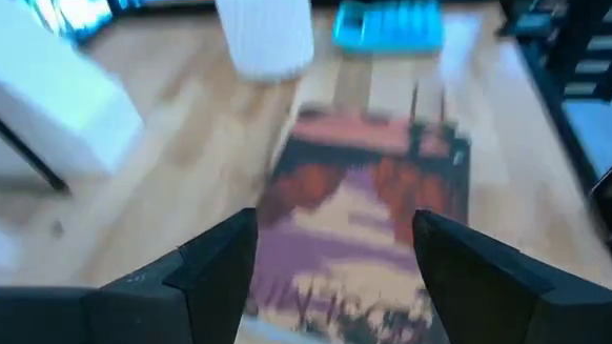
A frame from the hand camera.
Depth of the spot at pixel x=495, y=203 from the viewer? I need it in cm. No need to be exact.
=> 29 centimetres
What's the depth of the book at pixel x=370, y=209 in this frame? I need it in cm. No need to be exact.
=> 30 centimetres
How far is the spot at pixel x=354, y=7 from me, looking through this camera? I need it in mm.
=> 563 millimetres
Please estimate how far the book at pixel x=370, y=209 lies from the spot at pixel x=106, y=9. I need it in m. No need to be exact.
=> 0.77 metres
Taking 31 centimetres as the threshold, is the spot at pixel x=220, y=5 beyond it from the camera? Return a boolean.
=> true
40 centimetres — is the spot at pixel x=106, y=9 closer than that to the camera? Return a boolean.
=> false
